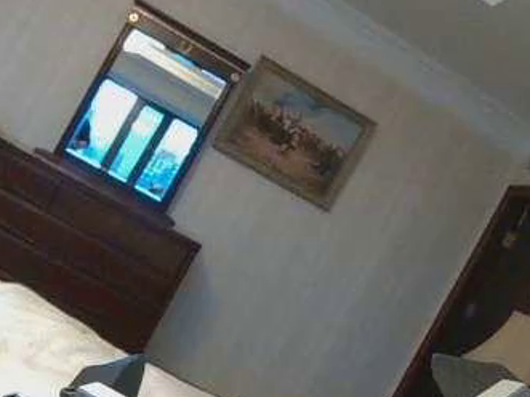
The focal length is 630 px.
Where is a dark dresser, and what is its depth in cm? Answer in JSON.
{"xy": [31, 221], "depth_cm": 303.3}
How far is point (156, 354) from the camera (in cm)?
363.6
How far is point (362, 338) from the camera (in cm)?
384.8
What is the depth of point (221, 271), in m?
3.682
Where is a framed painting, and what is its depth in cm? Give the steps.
Position in the image: (287, 127)
Edge pixels: (235, 99), (353, 167)
Size in pixels = √((353 - 235)² + (167 - 99)²) = 136 px
Physical size ≈ 80.3 cm
Distance from the camera = focal length × physical size / size in pixels = 630 × 80.3 / 136 = 372.0 cm
